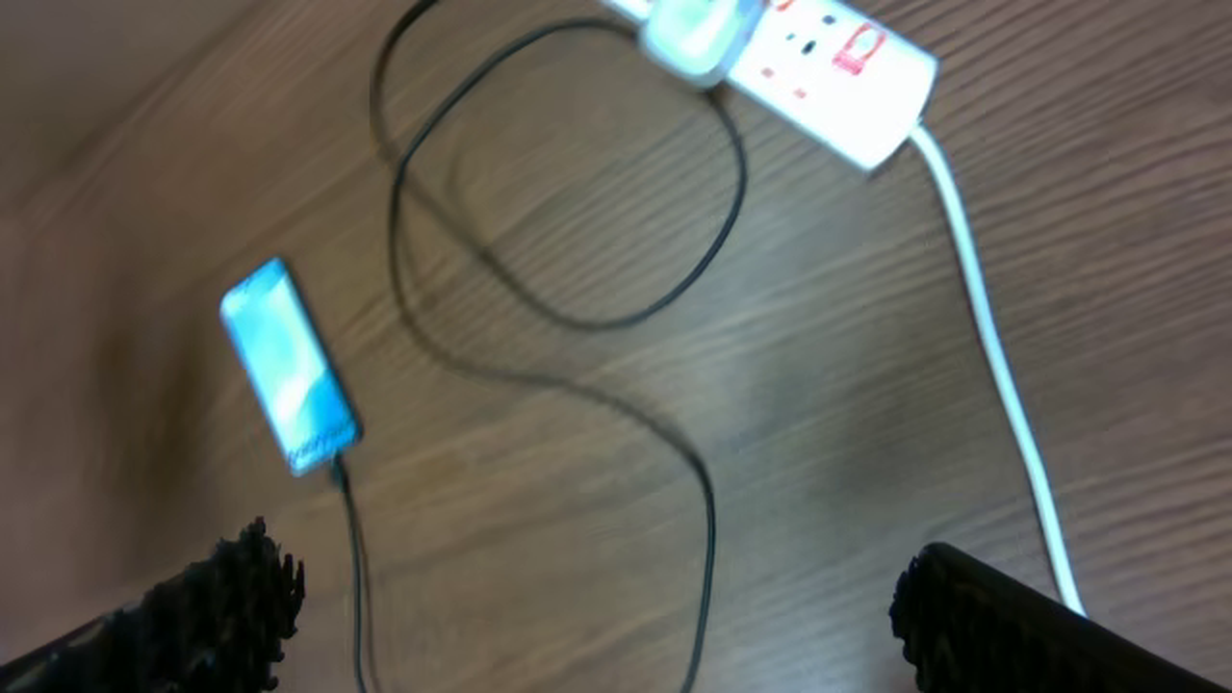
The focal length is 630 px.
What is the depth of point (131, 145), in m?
0.546
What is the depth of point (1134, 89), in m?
0.321
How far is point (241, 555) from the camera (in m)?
0.083
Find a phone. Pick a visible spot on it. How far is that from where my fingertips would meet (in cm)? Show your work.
Where the fingertips would meet: at (609, 573), depth: about 9.5 cm
Phone: at (297, 385), depth: about 49.0 cm
Forward = object depth - fingertip depth = 49.0 - 9.5 = 39.5 cm
Right of the fingertips: about -24.7 cm
Down from the fingertips: about -0.2 cm
Total distance = sqrt(forward^2 + right^2 + down^2) = sqrt(39.5^2 + (-24.7)^2 + (-0.2)^2) = 46.6 cm
